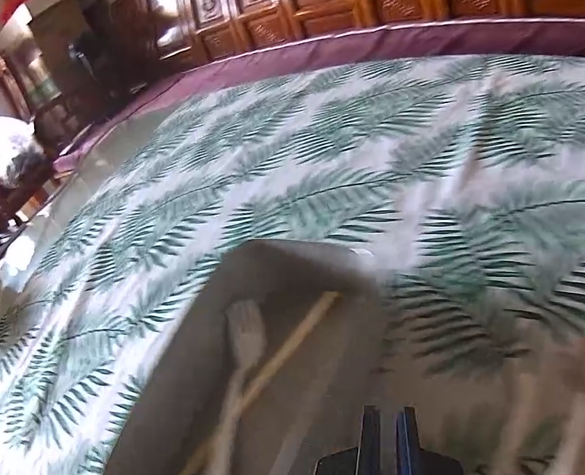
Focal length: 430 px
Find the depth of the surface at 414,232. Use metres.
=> Around 0.330m.
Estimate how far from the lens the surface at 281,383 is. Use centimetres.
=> The depth is 27.7cm.
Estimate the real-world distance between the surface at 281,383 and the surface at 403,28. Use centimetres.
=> Estimated: 109.4cm.
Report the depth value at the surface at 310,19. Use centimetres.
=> The surface at 310,19 sits about 130.1cm away.
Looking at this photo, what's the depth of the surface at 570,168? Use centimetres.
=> Its depth is about 31.7cm.
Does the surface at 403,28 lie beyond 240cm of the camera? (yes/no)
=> no
